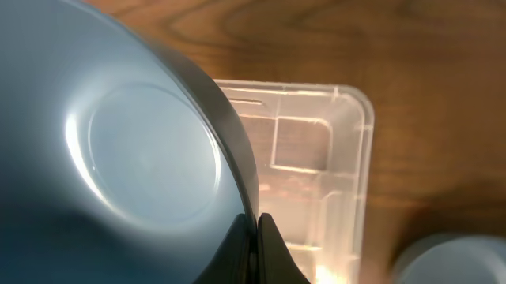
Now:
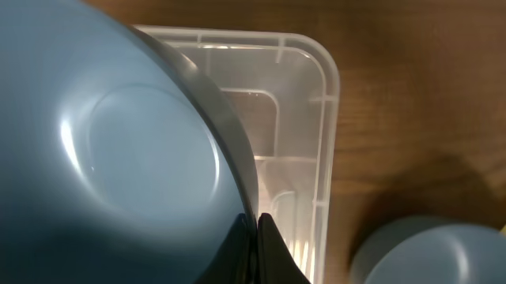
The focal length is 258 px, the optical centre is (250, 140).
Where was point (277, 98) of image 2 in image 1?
[331, 126]
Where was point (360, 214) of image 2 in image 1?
[399, 226]
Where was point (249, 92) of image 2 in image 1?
[309, 120]
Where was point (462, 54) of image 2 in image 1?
[497, 96]
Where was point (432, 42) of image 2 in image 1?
[466, 87]
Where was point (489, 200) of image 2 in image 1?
out of view
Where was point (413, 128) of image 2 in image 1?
[449, 157]
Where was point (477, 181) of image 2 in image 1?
out of view
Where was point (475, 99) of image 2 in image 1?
out of view
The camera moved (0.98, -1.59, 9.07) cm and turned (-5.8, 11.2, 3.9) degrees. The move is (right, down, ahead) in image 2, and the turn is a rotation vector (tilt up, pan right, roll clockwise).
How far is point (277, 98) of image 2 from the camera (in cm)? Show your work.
Same point in image 1: (331, 126)
Lens distortion: small
Without the rotation = (331, 126) rotated by (5.8, -11.2, -3.9) degrees = (277, 97)
Shift in y = 97 - 98 = -1 px, too small to triangulate
Depth by eye ≈ 26.6 cm
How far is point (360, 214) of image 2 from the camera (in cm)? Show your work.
Same point in image 1: (399, 226)
Lens distortion: small
Without the rotation = (399, 226) rotated by (5.8, -11.2, -3.9) degrees = (339, 184)
Shift in y = 184 - 214 = -30 px
Pixels from centre = 184 - 140 = 44 px
Depth = (focal length × move down - pixels from centre × move ahead) / shift = (258 × (-1.59) - 44 × 9.07) / (-30) = (-410.22 - 399.08) / (-30) = -809.3 / (-30) = 27.0 cm
